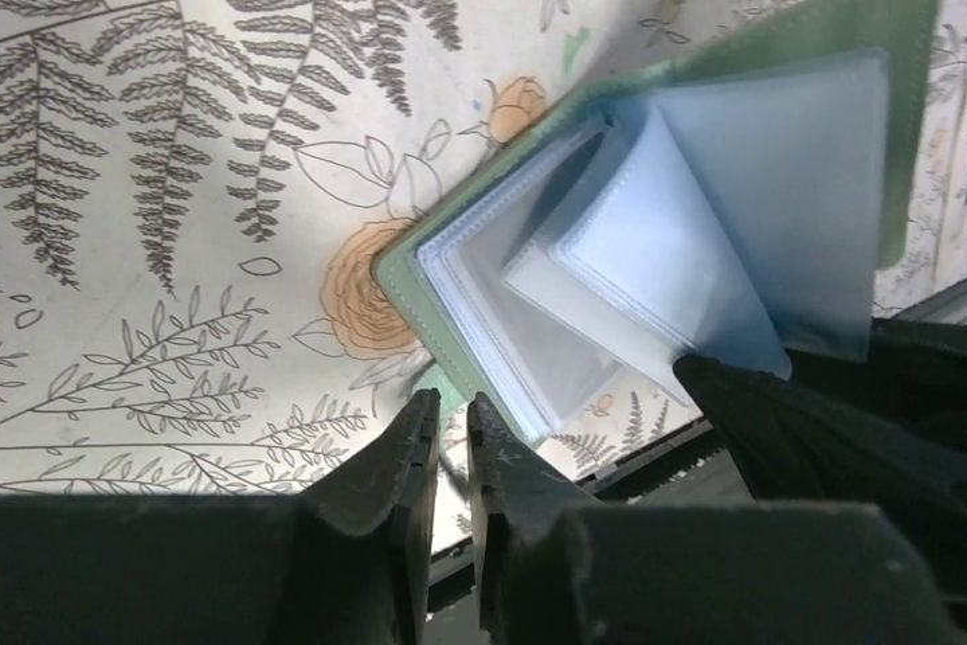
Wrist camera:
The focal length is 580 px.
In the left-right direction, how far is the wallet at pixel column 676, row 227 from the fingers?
6.3 cm right.

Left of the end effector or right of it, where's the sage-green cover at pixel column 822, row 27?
Right.

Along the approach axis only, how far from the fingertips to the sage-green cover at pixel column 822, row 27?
6.6 cm.

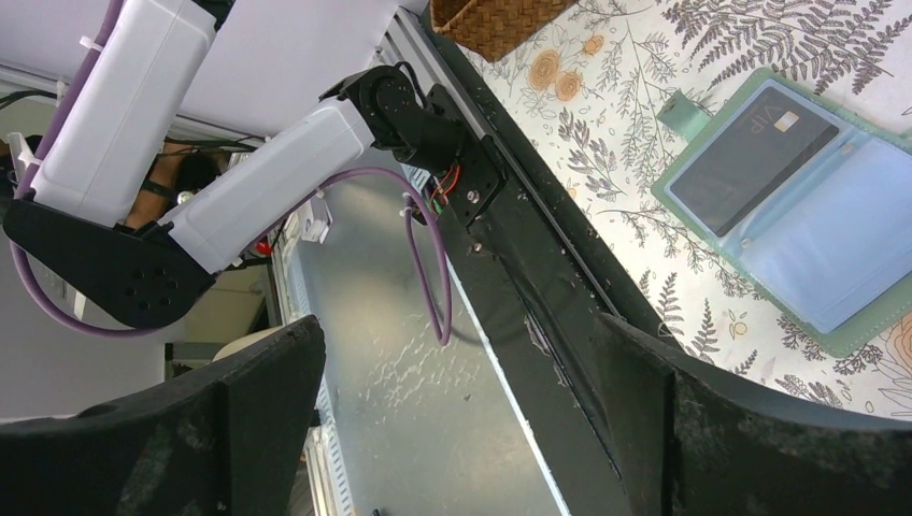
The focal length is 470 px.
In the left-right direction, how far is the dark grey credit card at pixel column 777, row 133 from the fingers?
19.4 cm right.

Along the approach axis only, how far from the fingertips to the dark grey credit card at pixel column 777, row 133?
16.0 cm.

